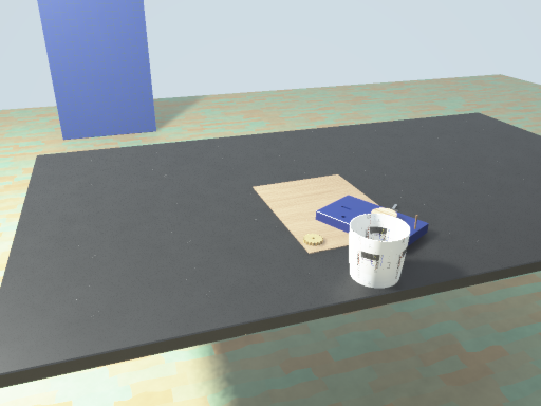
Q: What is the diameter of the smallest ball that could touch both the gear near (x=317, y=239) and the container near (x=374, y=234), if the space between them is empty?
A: Approx. 91mm.
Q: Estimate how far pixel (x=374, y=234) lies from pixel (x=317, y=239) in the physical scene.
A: Approx. 131mm.
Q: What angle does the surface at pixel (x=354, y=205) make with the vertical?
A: Approx. 90 degrees.
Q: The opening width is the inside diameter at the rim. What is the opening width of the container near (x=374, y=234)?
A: Approx. 106mm.
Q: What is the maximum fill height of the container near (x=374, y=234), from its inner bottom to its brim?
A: Approx. 100mm.
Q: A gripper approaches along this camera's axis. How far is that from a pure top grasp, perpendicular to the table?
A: Approx. 64 degrees.
